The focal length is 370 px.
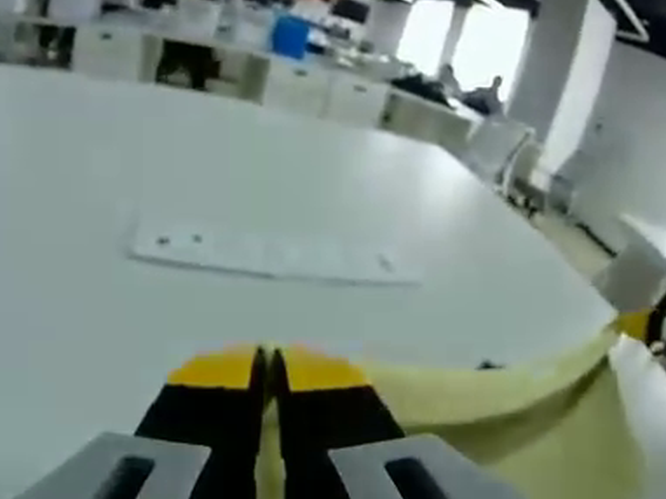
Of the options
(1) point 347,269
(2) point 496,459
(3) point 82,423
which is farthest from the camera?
(1) point 347,269

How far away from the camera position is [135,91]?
61.9 cm

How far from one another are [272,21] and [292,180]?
73.26 inches

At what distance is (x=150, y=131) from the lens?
479 mm

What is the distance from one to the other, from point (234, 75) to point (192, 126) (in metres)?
4.095

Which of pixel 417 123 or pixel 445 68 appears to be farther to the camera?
pixel 445 68

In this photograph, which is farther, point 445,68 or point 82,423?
point 445,68

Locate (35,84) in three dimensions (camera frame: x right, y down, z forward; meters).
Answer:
(-0.570, -0.306, 0.492)

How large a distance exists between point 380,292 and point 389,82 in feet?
7.717

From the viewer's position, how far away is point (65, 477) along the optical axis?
0.046 m

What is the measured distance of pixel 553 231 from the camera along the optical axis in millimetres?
3336

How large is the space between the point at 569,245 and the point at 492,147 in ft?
5.681

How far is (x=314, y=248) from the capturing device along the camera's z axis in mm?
378

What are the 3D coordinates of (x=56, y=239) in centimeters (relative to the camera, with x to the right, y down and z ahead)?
(-22.6, 0.0, 24.4)

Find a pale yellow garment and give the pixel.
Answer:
(530, 410)

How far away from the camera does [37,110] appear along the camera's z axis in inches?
16.18

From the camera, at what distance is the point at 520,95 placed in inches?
150.87

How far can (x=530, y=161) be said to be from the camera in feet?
10.560
